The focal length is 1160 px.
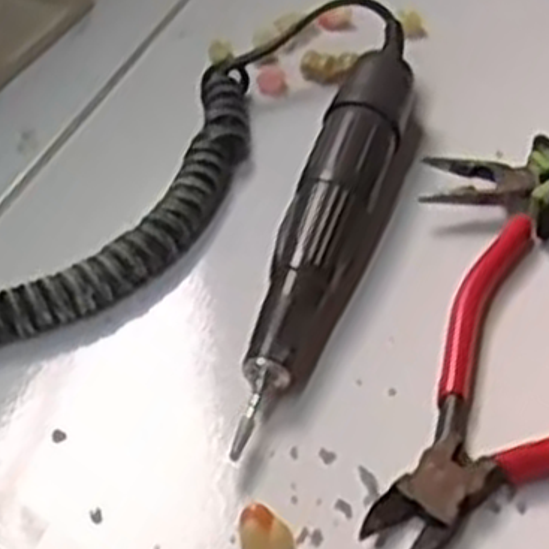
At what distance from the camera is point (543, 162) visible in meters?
0.40

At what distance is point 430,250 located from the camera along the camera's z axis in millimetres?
402

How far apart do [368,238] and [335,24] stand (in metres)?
0.14

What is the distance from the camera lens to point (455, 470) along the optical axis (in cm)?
32.8

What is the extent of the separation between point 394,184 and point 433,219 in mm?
19

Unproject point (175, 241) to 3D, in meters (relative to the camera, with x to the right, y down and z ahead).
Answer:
(-0.033, -0.011, 0.397)

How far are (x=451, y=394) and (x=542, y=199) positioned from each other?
8.5 centimetres

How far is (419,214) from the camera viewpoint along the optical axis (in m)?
0.40

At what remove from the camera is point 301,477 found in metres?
0.34

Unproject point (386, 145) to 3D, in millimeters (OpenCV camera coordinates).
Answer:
(39, -45, 406)

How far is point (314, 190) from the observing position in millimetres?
385

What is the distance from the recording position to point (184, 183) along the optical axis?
0.40 m

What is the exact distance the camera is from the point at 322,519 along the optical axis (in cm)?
33.2

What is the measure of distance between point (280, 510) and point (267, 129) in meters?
0.17

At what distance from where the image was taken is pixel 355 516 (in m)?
0.33

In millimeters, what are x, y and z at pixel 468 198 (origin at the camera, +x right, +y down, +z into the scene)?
(67, -26, 398)
